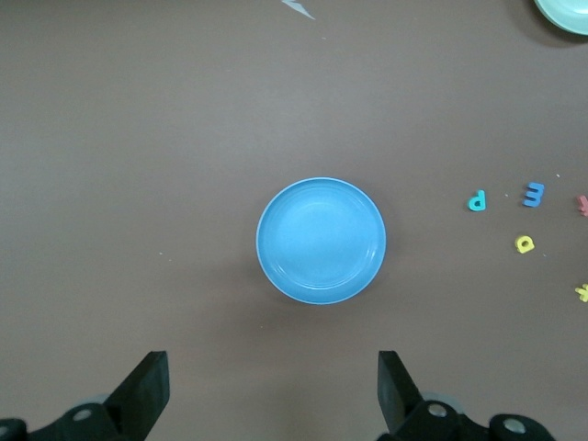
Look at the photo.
Query: Tell me the distance from the viewpoint to the blue plate at (322, 233). In centimetres, please.
Result: The depth is 56.1 centimetres.
Query: Test: the blue plate at (322, 233) width greater than 30 centimetres? Answer yes or no.
Result: No.
